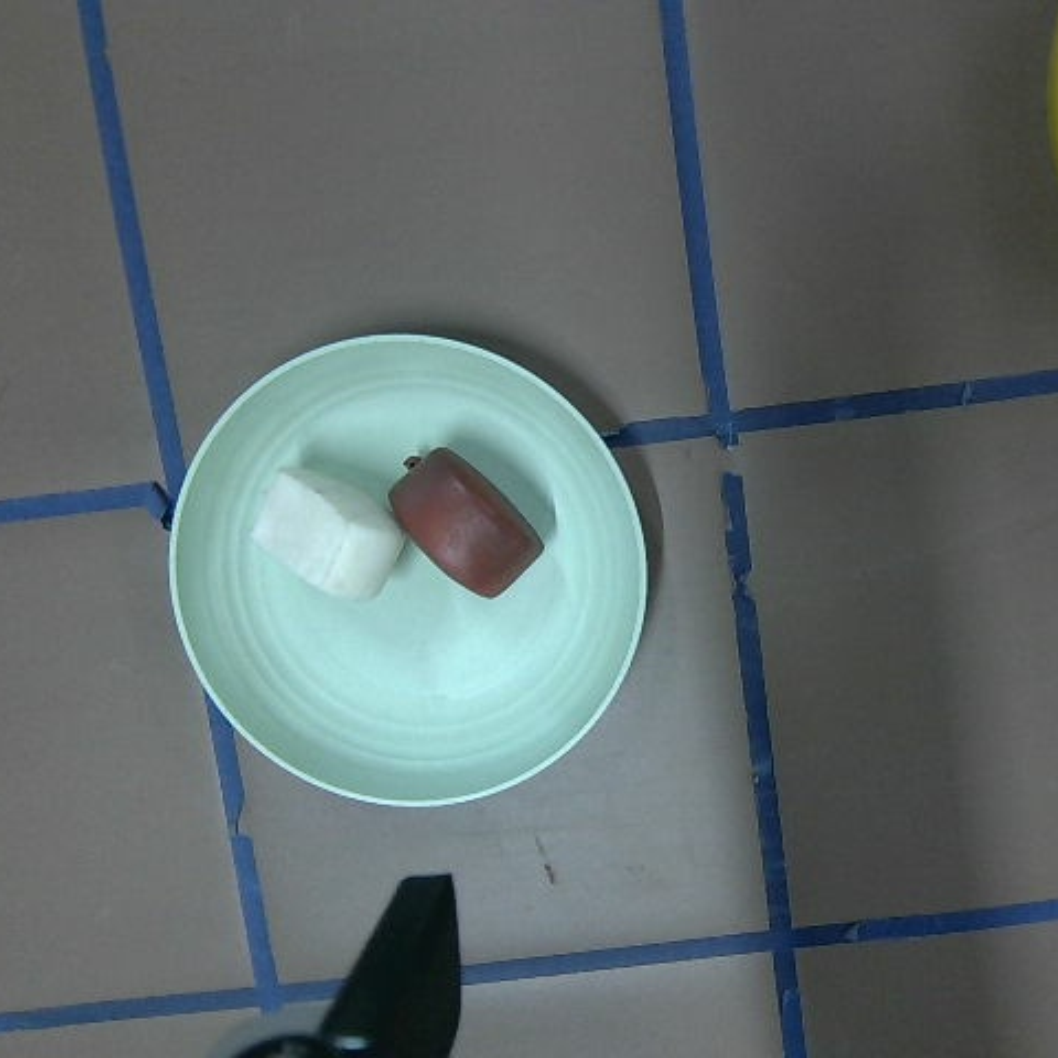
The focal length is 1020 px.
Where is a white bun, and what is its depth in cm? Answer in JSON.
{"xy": [325, 530], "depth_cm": 40.5}
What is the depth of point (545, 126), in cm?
43.3
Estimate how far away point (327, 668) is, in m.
0.457
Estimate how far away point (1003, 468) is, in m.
0.450
